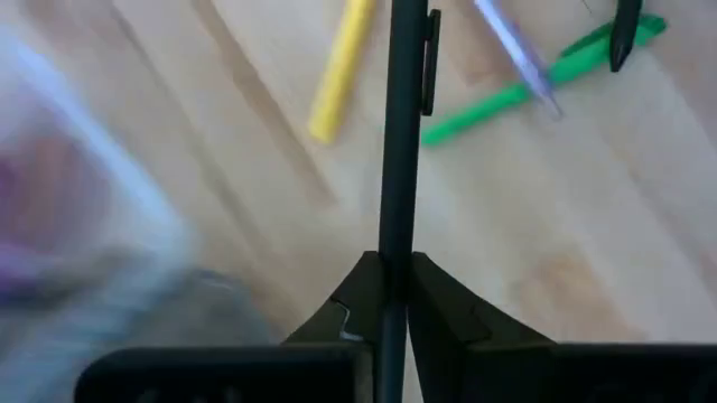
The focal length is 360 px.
Looking through the camera, point <626, 269> is about 180 mm away.
As for point <186, 216> and point <391, 141>, the farther away is point <186, 216>.
Measured point to point, point <391, 141> and point <631, 64> are 177 mm apart.
